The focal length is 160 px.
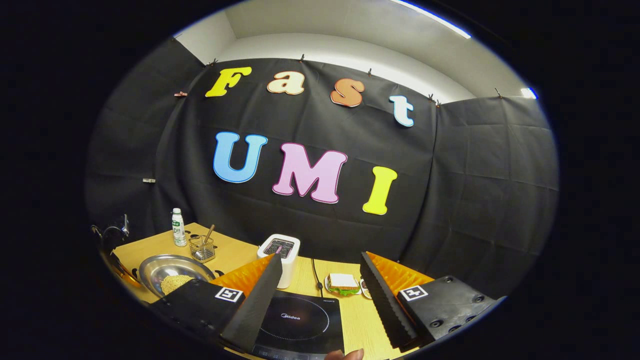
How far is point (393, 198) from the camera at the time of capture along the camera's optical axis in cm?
98.0

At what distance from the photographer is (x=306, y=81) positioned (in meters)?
0.910

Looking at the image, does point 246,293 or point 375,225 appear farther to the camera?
point 375,225

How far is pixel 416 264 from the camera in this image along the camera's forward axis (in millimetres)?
894

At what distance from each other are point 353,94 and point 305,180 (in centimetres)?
75.3

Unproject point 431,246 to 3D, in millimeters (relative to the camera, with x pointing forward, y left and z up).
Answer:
(863, -775, -497)

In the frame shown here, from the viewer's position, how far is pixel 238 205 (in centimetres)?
87.4

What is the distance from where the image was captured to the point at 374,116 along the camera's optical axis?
97.2 cm

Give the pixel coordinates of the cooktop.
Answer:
[299,320]

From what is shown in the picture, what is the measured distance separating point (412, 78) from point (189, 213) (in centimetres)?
234.5

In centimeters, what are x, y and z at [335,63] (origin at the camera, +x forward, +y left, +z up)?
(98.5, -12.2, 113.8)

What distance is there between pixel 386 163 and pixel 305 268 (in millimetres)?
838

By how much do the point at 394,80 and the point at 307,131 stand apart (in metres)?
1.027

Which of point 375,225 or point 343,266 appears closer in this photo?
point 343,266

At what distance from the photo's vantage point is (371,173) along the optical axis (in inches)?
37.95

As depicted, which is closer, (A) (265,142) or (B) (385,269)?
(B) (385,269)

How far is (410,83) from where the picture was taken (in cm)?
107.6

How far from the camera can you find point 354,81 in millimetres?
953
